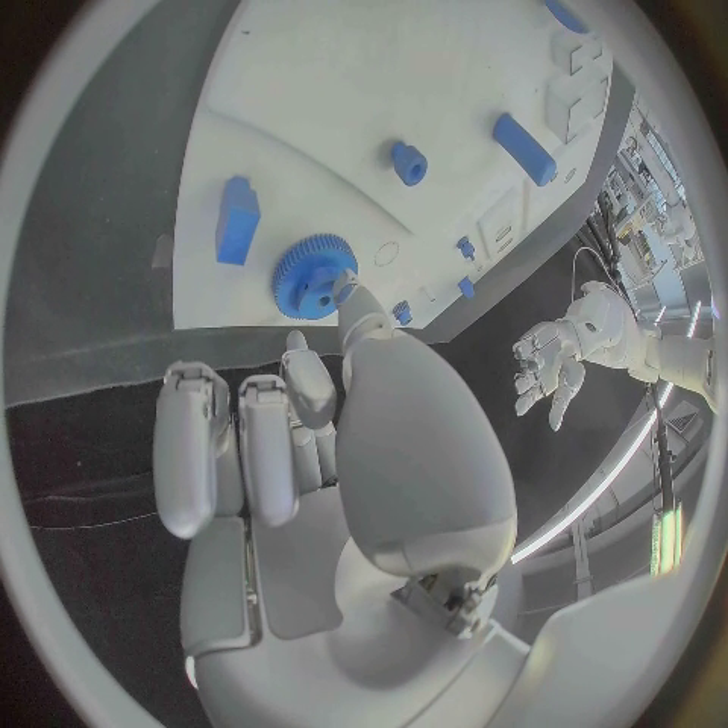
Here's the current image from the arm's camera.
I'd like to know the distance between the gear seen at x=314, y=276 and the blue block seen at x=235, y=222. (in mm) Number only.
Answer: 61
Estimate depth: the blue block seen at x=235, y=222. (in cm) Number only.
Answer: 5.8
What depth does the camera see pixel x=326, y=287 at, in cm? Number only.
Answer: 12.4
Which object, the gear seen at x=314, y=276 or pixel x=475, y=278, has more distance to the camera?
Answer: pixel x=475, y=278
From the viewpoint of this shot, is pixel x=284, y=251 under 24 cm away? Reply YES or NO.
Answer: YES
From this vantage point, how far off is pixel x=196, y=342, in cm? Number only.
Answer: 13.1
